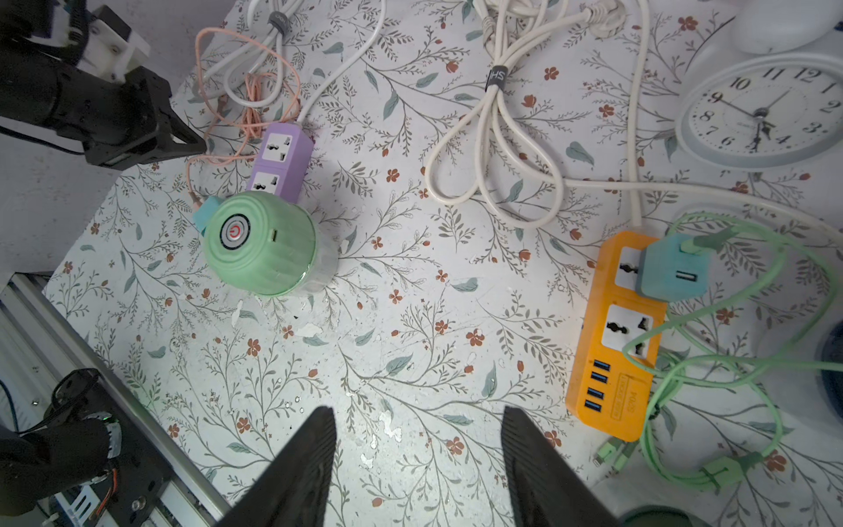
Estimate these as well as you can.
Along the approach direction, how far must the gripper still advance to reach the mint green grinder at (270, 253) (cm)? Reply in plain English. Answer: The mint green grinder at (270, 253) lies ahead of the gripper tips, along the gripper axis, by 15.7 cm.
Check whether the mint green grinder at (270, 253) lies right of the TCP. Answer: No
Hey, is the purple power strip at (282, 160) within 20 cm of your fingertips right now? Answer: No
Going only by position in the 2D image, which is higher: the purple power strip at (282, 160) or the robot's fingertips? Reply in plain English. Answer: The purple power strip at (282, 160) is higher in the 2D image.
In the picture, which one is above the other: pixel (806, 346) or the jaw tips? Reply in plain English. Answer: Pixel (806, 346) appears above the jaw tips in the picture.
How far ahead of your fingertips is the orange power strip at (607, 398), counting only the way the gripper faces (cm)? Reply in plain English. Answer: Ignoring sideways offset, the orange power strip at (607, 398) is ahead of the fingertips along the tool axis by 10.6 cm.
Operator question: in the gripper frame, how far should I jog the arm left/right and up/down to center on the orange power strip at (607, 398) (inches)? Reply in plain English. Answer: In the gripper's frame, pointing the fingers straight at the orange power strip at (607, 398) calls for a shift of 6.0 in to the right and 4.5 in down.
